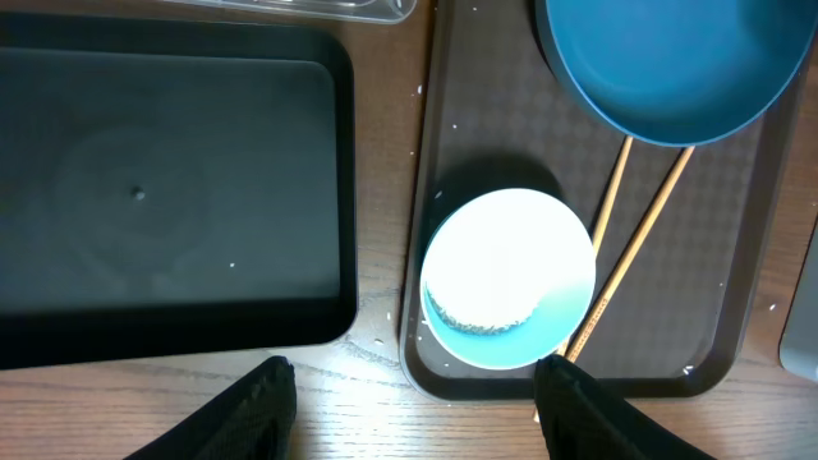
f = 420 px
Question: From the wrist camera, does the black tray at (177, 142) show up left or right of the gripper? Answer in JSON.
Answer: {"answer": "left"}

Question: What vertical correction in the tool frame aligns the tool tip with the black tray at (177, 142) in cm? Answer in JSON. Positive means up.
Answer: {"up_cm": 0.8}

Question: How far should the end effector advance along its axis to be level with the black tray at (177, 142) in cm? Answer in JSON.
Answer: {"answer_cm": 18.5}

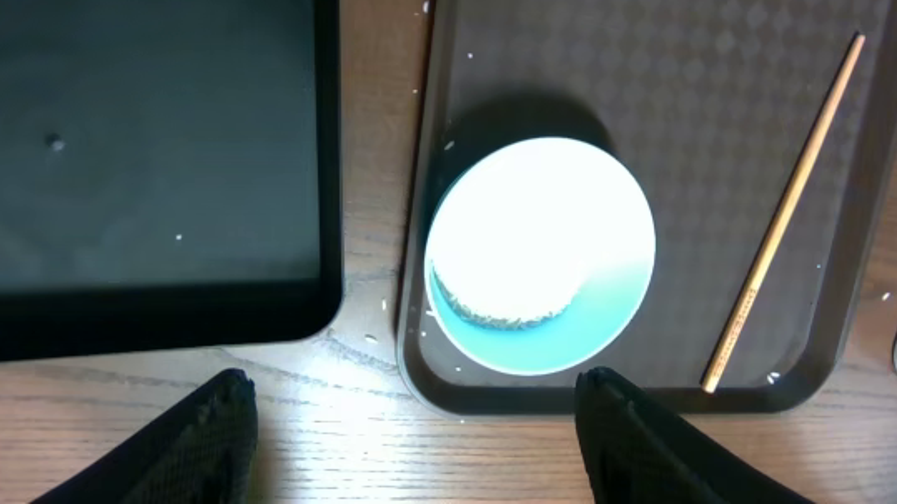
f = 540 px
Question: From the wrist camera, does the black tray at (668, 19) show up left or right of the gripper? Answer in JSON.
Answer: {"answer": "right"}

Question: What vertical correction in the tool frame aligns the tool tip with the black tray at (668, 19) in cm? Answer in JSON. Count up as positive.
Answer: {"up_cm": 3.4}

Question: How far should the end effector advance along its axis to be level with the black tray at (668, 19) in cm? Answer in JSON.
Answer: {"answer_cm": 24.8}

